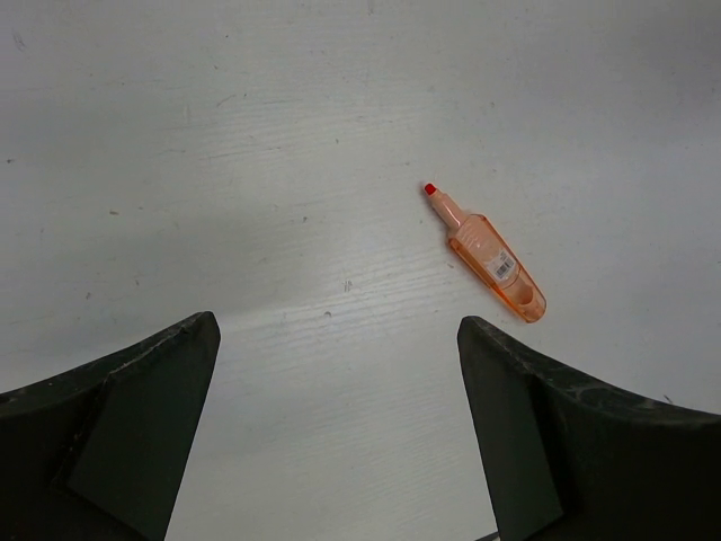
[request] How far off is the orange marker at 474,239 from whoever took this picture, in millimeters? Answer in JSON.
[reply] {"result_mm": 260}
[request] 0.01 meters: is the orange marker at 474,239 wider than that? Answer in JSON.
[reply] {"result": true}
